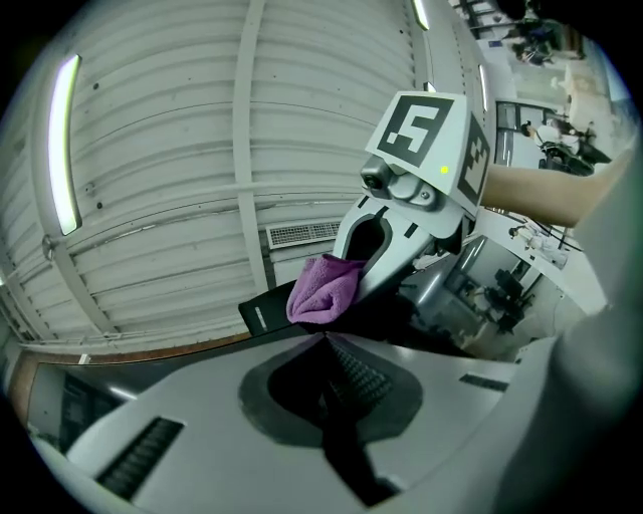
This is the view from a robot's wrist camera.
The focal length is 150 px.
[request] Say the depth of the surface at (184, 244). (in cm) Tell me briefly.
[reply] Relative to the camera, the surface at (184, 244) sits at a depth of 91.4 cm.
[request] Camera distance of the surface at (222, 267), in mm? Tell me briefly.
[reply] The range from the camera to the surface at (222, 267) is 1120 mm.
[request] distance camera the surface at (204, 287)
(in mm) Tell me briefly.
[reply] Measured from the camera, the surface at (204, 287) is 1111 mm away.
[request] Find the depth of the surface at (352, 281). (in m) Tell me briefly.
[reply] The surface at (352, 281) lies at roughly 0.121 m from the camera.
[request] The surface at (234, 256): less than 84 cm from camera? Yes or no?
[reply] No.
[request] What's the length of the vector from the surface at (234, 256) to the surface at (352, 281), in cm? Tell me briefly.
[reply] The surface at (234, 256) and the surface at (352, 281) sit about 123.9 cm from each other.
